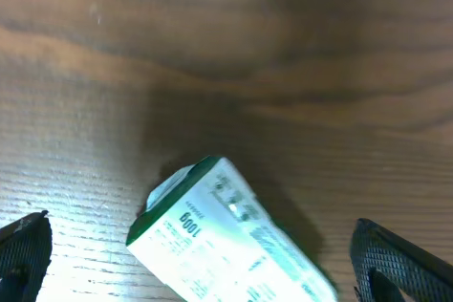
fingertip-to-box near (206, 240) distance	1.6 in
